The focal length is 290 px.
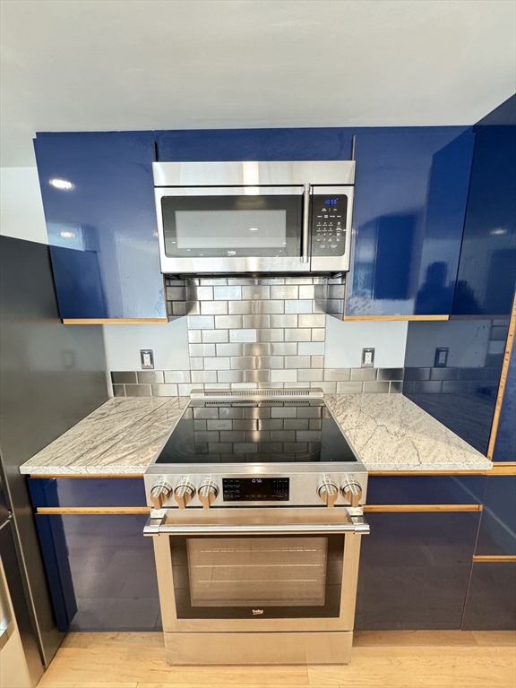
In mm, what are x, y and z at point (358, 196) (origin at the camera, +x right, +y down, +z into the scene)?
(448, -655, 1271)

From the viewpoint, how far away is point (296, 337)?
169 cm

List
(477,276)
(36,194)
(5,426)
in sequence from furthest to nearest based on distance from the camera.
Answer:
1. (36,194)
2. (477,276)
3. (5,426)

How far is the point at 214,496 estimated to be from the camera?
1056mm

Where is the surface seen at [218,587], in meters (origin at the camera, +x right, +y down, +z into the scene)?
(-0.16, 0.99, 1.16)

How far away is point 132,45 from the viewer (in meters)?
0.81

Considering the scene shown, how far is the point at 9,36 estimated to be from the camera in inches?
30.5

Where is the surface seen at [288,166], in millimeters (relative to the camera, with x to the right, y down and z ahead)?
(129, -742, 1194)

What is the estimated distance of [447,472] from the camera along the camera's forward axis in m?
1.12

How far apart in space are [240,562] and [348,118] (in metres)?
1.86

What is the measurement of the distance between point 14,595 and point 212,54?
6.36ft

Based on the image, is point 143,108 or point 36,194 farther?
point 36,194

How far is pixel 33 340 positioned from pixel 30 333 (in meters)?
0.03

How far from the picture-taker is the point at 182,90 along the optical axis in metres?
1.00

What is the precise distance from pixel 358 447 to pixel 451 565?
64 cm

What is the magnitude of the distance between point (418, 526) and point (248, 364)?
1.09 meters

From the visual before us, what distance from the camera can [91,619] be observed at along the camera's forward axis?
1.28m

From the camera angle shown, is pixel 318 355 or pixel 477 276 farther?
pixel 318 355

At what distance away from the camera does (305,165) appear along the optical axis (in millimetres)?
1191

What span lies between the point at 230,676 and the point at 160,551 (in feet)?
2.17

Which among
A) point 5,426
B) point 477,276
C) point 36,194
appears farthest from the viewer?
point 36,194

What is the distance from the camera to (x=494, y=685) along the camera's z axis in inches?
46.3

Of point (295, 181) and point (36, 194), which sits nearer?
point (295, 181)
